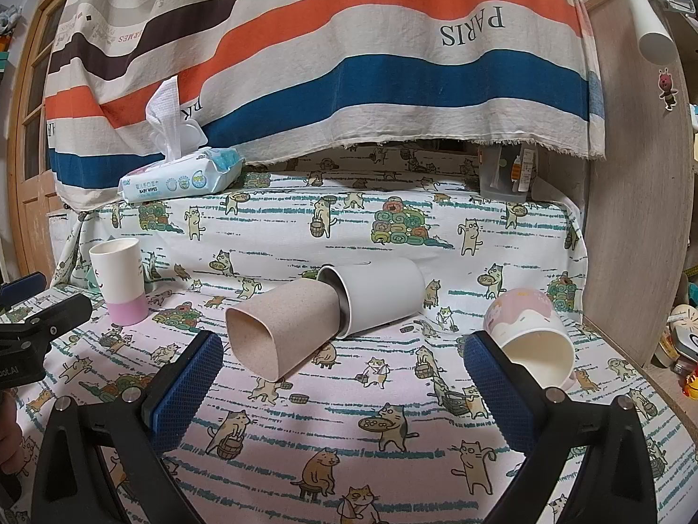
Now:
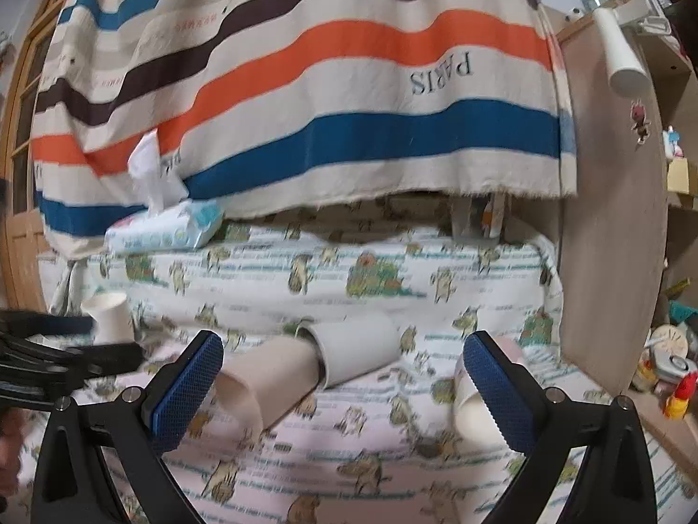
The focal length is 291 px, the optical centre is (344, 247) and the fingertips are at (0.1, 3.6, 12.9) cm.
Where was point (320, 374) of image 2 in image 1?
[341, 322]
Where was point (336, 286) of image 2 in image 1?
[361, 230]
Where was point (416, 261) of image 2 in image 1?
[444, 209]
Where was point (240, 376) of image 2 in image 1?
[257, 319]
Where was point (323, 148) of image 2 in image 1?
[352, 90]
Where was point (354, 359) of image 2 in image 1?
[378, 306]
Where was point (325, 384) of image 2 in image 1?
[346, 332]
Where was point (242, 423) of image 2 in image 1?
[255, 373]
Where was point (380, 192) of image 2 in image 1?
[409, 136]
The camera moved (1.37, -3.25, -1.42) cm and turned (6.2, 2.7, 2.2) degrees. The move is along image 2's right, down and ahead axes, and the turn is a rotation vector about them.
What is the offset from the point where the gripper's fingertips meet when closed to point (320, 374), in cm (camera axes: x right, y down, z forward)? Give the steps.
Same point in image 1: (341, 322)
Lens distortion: too large to triangulate
Depth by eye ~ 32.8 cm
Right of the camera ~ -2.9 cm
Down from the camera ~ 15.4 cm
From the fingertips = (right, down, depth) - fingertips = (-2.9, 15.4, 32.8) - (0.1, 3.6, 12.9) = (-3.0, 11.8, 19.9) cm
Between the fingers? no
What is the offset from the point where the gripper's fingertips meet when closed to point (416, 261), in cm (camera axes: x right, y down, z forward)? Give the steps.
Same point in image 1: (444, 209)
Lens distortion: too large to triangulate
Depth by eye ~ 38.1 cm
Right of the camera ~ 9.6 cm
Down from the camera ~ 1.8 cm
From the fingertips = (right, down, depth) - fingertips = (9.6, 1.8, 38.1) - (0.1, 3.6, 12.9) = (9.5, -1.8, 25.2) cm
Between the fingers? no
